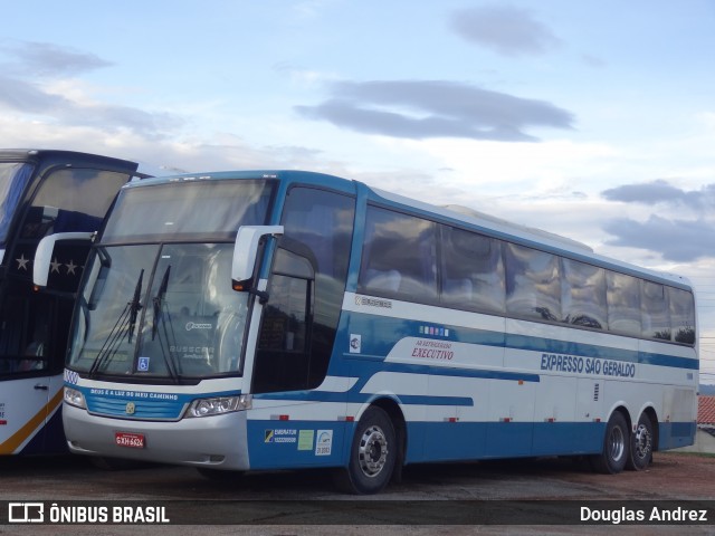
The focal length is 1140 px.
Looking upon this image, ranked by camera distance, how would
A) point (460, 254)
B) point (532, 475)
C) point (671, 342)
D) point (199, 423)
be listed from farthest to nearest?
point (671, 342) > point (532, 475) > point (460, 254) > point (199, 423)

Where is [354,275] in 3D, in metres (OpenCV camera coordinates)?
(-0.03, 0.08, 12.93)

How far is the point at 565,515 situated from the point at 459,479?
3973 mm

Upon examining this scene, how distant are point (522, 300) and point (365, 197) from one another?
409 centimetres

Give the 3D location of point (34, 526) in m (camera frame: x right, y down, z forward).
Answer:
(-2.75, 2.20, 9.68)

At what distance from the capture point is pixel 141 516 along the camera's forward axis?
10.4 meters

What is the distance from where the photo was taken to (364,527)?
10.5 metres

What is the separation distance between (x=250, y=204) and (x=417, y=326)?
303 centimetres

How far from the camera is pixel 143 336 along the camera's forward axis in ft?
38.8

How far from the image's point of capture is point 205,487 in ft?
43.5

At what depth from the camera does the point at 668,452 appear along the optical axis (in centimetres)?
2761

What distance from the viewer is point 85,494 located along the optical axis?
39.2 ft

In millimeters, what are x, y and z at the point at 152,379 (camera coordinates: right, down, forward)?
(-2085, 1131, 11594)

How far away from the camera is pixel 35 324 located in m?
14.1

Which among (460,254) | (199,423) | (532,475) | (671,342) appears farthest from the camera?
(671,342)

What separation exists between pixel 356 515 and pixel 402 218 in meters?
4.16

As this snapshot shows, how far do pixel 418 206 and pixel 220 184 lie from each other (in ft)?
10.3

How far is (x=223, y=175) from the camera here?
12.4 meters

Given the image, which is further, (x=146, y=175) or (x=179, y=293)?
(x=146, y=175)

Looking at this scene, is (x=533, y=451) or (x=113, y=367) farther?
(x=533, y=451)

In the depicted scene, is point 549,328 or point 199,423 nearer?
point 199,423

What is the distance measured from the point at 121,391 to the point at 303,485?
3.08m

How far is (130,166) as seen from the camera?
15695 mm
